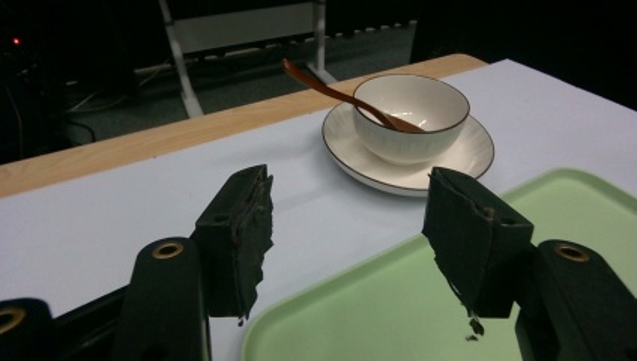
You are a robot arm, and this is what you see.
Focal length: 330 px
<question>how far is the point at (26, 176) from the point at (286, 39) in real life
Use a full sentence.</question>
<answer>The straight-line distance between the point at (286, 39) and the point at (26, 176) is 210.8 cm.</answer>
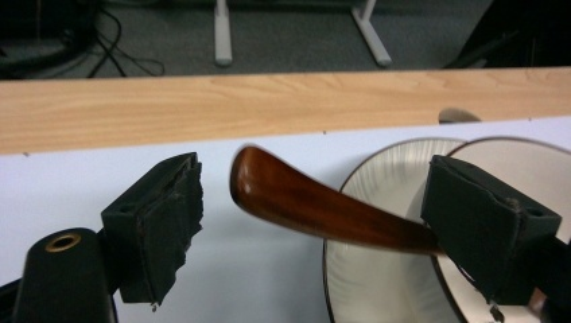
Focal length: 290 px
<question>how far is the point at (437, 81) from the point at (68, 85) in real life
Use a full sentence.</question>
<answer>The straight-line distance between the point at (68, 85) and the point at (437, 81) is 36.3 cm.</answer>
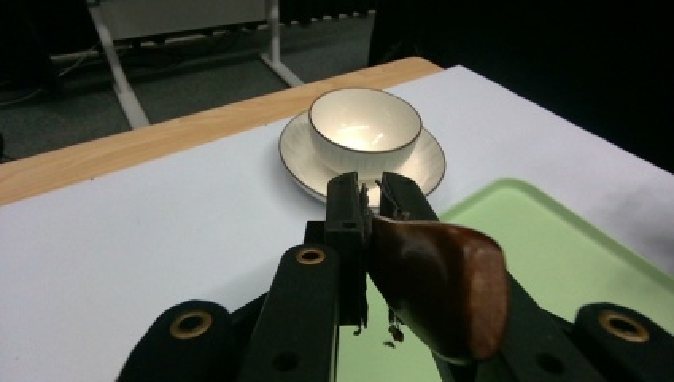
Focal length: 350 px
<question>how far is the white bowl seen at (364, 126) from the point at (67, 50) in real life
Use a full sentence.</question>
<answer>The straight-line distance between the point at (67, 50) and the white bowl seen at (364, 126) is 197.4 cm.</answer>
